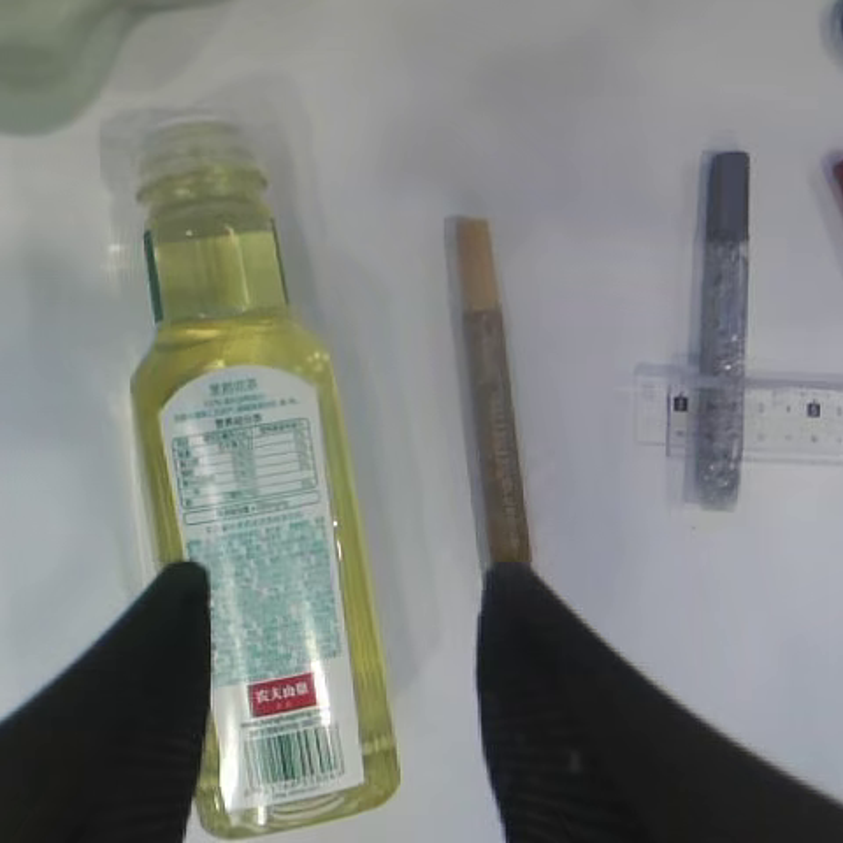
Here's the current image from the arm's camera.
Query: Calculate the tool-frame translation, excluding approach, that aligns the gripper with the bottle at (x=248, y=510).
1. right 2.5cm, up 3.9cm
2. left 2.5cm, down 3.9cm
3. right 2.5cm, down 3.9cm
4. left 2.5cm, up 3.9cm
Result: 2
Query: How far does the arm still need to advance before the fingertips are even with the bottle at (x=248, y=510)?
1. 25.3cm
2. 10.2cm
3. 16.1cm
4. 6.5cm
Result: 2
